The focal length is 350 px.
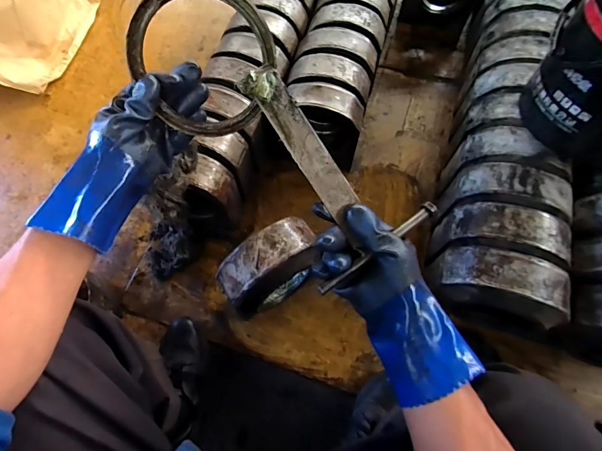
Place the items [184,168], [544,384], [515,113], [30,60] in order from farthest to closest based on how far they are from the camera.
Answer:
[30,60]
[515,113]
[184,168]
[544,384]

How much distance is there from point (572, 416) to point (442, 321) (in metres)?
0.15

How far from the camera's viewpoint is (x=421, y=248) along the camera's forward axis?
3.172ft

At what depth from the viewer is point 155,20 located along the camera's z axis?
1.33m

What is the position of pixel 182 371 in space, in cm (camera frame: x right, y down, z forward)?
(-25.3, 30.9, 73.0)

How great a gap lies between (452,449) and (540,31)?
3.400 ft

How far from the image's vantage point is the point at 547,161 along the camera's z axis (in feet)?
2.51

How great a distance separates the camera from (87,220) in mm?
329

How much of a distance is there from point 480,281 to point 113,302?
0.84m

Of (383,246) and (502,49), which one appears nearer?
(383,246)

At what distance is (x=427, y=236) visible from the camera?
3.111ft

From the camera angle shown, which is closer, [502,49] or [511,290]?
[511,290]

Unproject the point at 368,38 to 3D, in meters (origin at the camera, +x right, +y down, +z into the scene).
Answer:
(0.185, -0.526, 0.966)

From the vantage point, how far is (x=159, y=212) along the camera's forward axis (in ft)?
2.50

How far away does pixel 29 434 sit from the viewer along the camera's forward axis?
33.2cm

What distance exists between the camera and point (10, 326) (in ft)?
0.97

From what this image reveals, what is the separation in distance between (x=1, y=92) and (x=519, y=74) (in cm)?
164.1

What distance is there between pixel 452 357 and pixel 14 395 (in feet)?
1.34

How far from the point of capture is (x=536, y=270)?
2.177 feet

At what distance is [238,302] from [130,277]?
390 millimetres

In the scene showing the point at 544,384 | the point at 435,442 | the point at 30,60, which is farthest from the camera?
the point at 30,60

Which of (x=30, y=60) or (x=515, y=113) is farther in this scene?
(x=30, y=60)

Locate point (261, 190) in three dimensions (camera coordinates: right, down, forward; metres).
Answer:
(-0.117, -0.101, 0.987)
